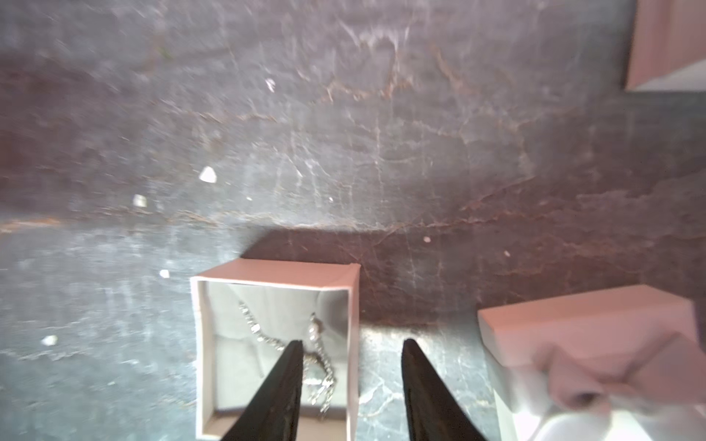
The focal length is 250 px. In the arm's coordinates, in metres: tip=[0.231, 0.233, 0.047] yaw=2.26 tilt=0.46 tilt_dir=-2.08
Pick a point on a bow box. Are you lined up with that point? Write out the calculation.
Bow box: pixel (579, 337)
Where the gripper would land: (356, 334)
Gap right in the image ≈ 0.092 m
Gap up in the image ≈ 0.005 m
Image right, in the arm's axes = (cos(yaw), sin(yaw)) = (cos(2.26), sin(2.26)) = (-0.636, 0.772)
Image up, in the arm's axes = (-sin(yaw), cos(yaw)) = (-0.772, -0.636)
Move = gap right × image right + gap up × image up = 0.092 × (-0.636, 0.772) + 0.005 × (-0.772, -0.636) = (-0.062, 0.068) m
New position = tip + move = (0.231, 0.233) + (-0.062, 0.068) = (0.169, 0.301) m
Length of the move = √((-0.062)² + 0.068²) = 0.092 m
Lined up (within 0.02 m)? 0.092 ≥ 0.02, so no
